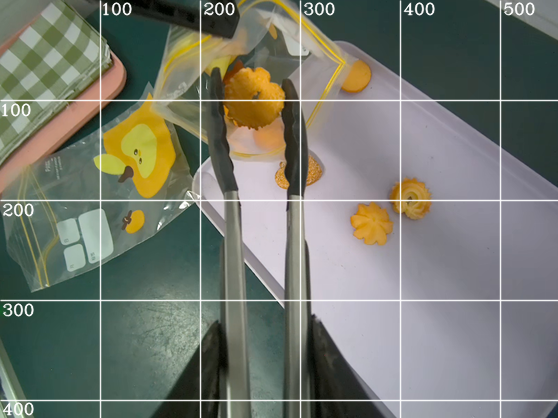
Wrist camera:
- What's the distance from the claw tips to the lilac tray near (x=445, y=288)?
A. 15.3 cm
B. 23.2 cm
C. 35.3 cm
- B
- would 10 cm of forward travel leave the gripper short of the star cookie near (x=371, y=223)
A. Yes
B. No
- A
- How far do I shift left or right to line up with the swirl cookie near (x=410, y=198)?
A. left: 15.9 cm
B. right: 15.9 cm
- B
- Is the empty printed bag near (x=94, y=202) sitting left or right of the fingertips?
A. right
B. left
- B
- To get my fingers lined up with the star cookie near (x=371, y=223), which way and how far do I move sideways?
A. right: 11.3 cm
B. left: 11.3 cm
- A
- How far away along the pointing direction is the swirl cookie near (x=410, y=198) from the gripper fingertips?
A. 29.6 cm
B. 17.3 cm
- B
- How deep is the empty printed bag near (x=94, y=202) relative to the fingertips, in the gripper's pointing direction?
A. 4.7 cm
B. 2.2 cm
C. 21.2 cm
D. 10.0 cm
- C
